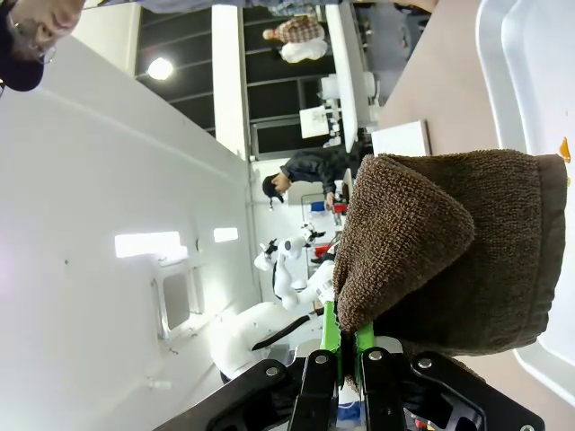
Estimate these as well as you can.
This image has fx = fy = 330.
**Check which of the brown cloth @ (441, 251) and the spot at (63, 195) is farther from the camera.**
spot at (63, 195)

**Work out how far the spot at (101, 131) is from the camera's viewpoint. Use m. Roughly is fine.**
2.27

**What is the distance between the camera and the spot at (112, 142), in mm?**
2420

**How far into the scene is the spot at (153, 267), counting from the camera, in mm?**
2910

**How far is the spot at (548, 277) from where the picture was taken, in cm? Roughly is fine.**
11

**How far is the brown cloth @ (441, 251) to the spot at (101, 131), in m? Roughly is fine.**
2.74

